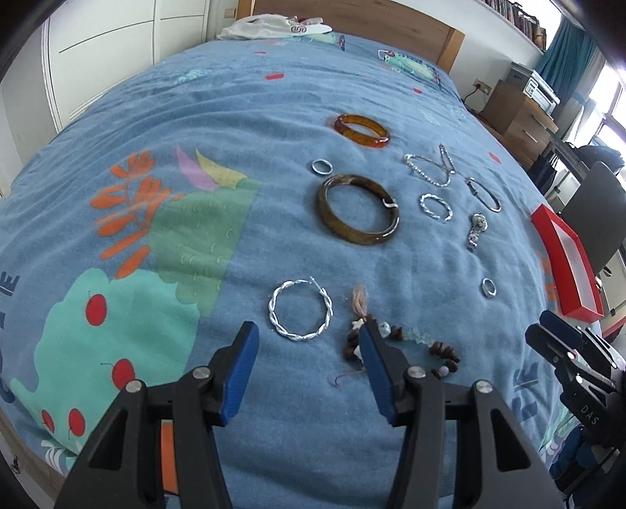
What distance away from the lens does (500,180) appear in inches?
13.35

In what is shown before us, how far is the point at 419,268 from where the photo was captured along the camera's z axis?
183 millimetres

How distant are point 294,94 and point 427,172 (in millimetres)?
230

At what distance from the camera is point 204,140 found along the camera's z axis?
0.214 metres

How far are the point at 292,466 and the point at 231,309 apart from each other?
101 mm

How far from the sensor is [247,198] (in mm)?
184

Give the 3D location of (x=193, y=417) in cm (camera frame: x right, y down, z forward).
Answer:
(-3.4, 4.5, 5.4)

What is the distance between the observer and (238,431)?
10.2cm

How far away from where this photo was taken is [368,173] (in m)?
0.230

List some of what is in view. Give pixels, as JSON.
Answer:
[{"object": "twisted silver hoop", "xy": [301, 309]}, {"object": "dark chair", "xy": [594, 219]}]

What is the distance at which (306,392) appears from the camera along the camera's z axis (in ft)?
0.403

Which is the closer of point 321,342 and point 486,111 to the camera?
point 321,342

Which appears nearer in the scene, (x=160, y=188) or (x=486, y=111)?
(x=160, y=188)

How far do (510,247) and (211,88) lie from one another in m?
0.491

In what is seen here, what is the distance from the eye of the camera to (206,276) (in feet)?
0.485

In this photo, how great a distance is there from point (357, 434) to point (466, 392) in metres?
0.074

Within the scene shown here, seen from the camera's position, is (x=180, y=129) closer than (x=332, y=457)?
No

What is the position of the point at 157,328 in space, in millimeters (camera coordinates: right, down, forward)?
(-95, 40, 124)
